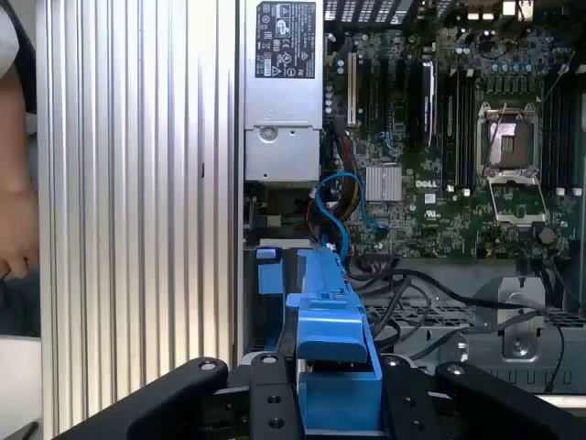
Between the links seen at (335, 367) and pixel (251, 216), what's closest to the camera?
the links seen at (335, 367)
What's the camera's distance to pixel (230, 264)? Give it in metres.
approximately 0.481 m
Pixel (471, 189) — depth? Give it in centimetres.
approximately 43.3 cm
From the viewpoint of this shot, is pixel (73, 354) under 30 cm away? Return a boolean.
false
